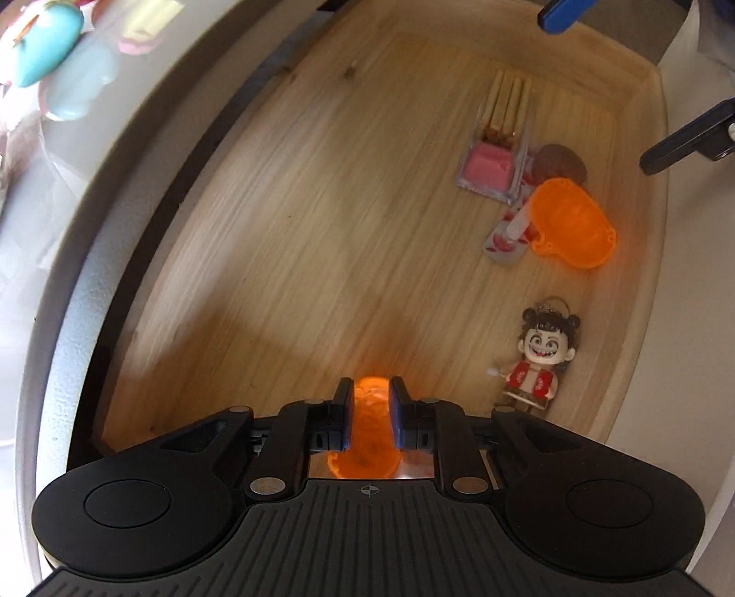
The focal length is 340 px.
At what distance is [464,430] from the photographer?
83mm

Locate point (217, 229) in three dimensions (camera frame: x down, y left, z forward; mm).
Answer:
(-46, 96, 201)

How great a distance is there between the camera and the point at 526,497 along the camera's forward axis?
0.174 feet

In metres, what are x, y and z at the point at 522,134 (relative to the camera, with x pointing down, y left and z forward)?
(-0.126, -0.116, 0.216)

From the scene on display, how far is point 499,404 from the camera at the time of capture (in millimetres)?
197

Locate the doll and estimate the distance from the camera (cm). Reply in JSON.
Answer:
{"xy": [535, 354], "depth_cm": 17.7}

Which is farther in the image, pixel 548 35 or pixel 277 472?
pixel 548 35

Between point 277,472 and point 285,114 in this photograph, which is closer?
point 277,472

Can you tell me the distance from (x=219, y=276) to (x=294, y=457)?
0.18 metres

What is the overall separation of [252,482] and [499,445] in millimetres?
61

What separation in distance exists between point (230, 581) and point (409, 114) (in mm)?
277

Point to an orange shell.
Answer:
[370,413]

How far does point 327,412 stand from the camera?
0.337 ft

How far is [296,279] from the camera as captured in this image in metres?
0.22

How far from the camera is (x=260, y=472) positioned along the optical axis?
6.4 centimetres

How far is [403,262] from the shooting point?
21.8 centimetres

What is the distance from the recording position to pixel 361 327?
0.21 meters
